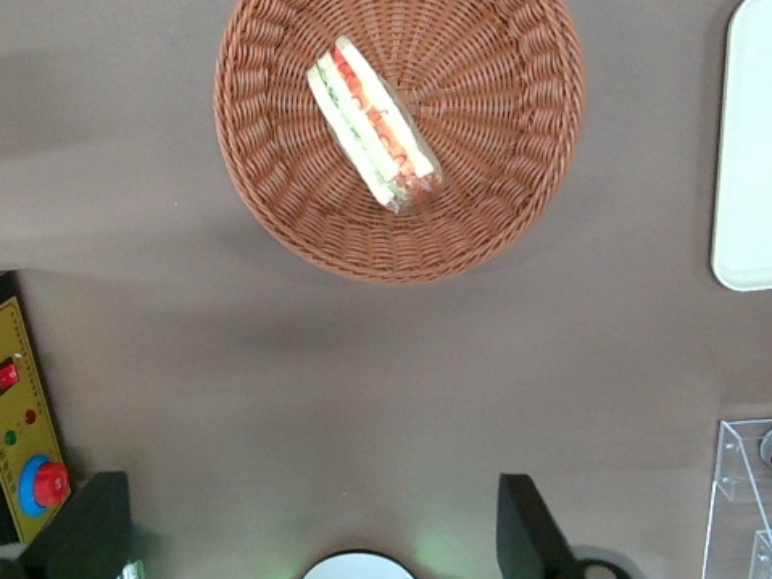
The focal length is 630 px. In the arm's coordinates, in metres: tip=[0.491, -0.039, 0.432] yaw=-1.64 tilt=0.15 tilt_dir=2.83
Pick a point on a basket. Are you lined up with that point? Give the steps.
Basket: at (448, 7)
Spot straight below the gripper: (366, 197)
Error right in the picture ≈ 0.068 m
Error up in the picture ≈ 0.156 m
Picture right, in the arm's axes = (cos(yaw), sin(yaw)) = (cos(-1.64), sin(-1.64)) = (-0.069, -0.998)
Picture up, in the arm's axes = (-sin(yaw), cos(yaw)) = (0.998, -0.069)
Move = error right × picture right + error up × picture up = 0.068 × (-0.069, -0.998) + 0.156 × (0.998, -0.069) = (0.151, -0.079) m
New position = tip + move = (0.491, -0.039) + (0.151, -0.079) = (0.642, -0.118) m
Length of the move = √(0.151² + (-0.079)²) = 0.170 m
Lined up (within 0.02 m)? 0.170 ≥ 0.02, so no
